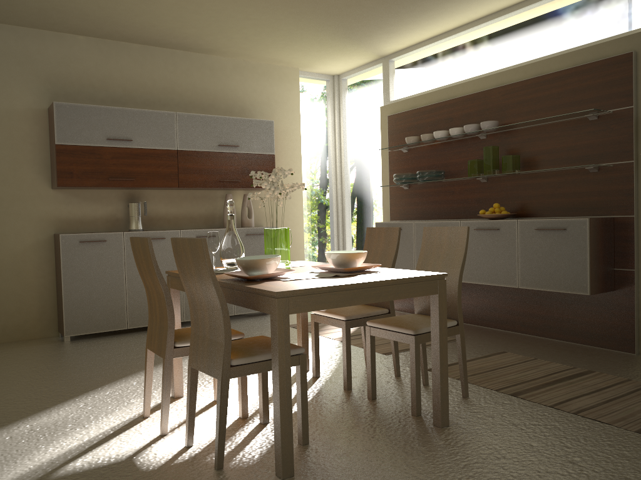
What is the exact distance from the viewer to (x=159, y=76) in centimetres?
600

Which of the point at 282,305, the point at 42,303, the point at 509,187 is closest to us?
the point at 282,305

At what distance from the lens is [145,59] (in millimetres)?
5917

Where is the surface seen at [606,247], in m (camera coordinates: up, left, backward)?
(-0.05, -2.17, -4.21)

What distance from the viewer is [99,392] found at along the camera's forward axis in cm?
360

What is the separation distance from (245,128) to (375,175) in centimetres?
172

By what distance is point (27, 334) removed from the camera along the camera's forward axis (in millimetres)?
5335

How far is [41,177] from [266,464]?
414 cm

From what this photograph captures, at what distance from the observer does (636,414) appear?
294cm

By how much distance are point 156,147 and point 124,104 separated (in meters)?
0.63

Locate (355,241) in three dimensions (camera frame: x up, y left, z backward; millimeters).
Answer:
(-20, -462, -7251)

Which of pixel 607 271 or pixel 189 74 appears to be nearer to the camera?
pixel 607 271

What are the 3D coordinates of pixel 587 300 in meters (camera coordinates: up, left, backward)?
(-0.49, -2.15, -4.46)

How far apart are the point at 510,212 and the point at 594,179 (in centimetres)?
83

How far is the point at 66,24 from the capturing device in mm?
5249

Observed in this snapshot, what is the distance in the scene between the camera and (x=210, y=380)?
3.80 m

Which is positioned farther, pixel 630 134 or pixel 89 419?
pixel 630 134

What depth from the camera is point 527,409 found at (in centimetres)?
307

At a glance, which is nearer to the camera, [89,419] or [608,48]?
[89,419]

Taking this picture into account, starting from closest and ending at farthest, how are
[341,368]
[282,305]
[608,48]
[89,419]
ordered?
[282,305] → [89,419] → [341,368] → [608,48]

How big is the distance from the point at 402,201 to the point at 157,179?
265 centimetres

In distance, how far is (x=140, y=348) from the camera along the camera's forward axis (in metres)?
4.86

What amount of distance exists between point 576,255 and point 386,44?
3226mm
